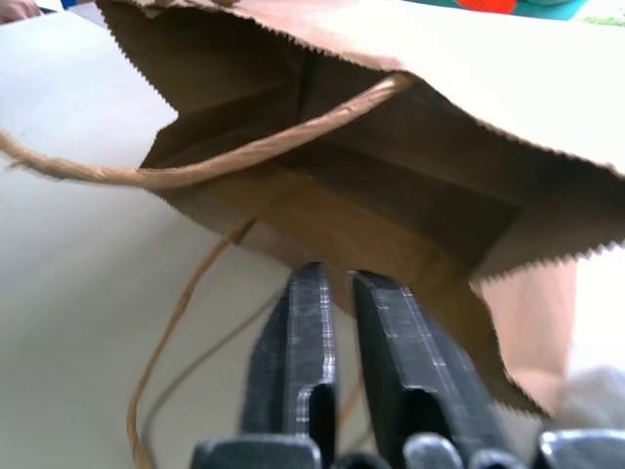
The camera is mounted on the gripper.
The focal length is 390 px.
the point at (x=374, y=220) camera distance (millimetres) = 198
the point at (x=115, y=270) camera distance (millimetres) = 200
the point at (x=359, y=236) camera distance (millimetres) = 191
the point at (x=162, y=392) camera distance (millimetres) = 156
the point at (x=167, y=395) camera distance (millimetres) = 156
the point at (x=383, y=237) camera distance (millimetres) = 189
